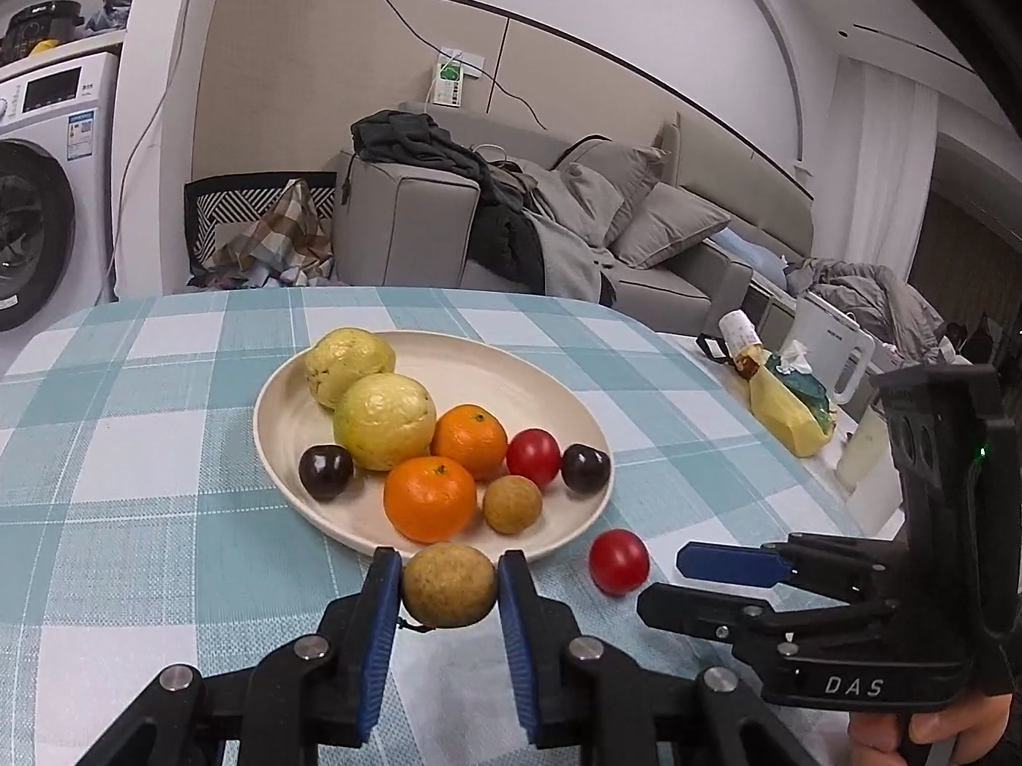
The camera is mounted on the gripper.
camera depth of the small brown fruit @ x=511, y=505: 8.0 inches
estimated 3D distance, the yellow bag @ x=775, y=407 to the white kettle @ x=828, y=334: 11.0 inches
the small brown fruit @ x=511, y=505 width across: 1.1 inches
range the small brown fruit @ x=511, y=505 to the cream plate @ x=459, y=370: 5.5 inches
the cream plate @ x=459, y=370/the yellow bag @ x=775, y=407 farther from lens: the yellow bag
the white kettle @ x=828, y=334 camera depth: 23.8 inches
